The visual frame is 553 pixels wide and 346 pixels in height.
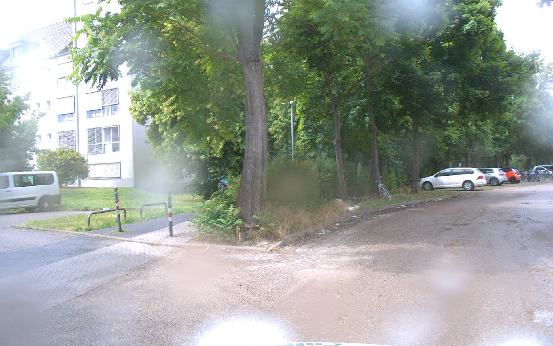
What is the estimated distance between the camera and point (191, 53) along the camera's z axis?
11.5 metres

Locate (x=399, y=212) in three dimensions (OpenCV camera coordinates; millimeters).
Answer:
(3913, 1318, 15394)

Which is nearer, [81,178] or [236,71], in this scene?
[236,71]

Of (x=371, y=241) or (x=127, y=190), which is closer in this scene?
(x=371, y=241)

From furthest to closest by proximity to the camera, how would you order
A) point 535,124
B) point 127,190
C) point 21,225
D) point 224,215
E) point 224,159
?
point 535,124 → point 127,190 → point 224,159 → point 21,225 → point 224,215

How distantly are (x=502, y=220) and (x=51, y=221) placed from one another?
43.4 ft

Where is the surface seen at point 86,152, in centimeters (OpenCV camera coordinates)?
(-1779, -150, 4258)

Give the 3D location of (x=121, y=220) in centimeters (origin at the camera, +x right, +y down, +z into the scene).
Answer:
(-503, 150, 1466)

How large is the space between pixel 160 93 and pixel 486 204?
12.8 m

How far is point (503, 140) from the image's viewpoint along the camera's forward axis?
53.1 m

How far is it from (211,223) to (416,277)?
442cm

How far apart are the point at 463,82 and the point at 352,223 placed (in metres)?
12.2

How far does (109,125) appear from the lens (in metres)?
40.8

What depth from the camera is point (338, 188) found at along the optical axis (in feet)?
56.4

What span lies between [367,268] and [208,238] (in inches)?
146

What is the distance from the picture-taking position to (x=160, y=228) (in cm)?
1243

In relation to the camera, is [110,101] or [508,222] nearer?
[508,222]

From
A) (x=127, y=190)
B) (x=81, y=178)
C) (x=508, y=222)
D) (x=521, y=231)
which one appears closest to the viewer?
(x=521, y=231)

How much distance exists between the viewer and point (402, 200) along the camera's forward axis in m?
18.2

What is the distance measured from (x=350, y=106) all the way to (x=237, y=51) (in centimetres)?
1325

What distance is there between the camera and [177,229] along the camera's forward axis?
480 inches

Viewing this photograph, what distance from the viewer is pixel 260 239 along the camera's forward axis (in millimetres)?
9222

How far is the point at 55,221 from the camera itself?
1442 centimetres
